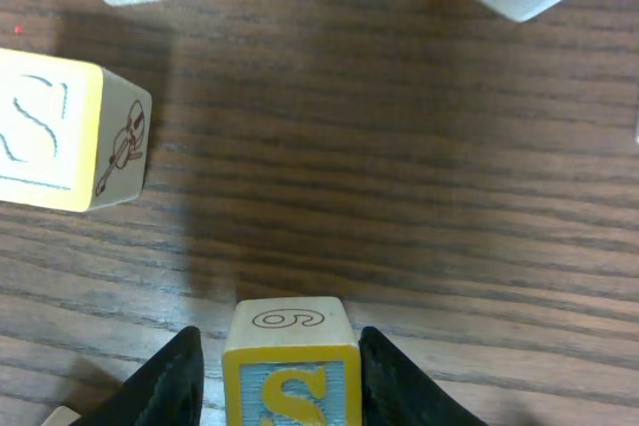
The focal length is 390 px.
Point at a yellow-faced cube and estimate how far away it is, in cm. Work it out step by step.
Pixel: (50, 131)
Endpoints: (35, 205), (58, 58)
Size in pixels = √((58 − 35)² + (205 − 58)²) = 149 px
True size ≈ 3.0 cm
Depth = focal length × true size / size in pixels = 390 × 3.0 / 149 = 7.9 cm
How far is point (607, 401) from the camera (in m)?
0.114
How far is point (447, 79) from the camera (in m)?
0.103
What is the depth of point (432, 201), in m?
0.107
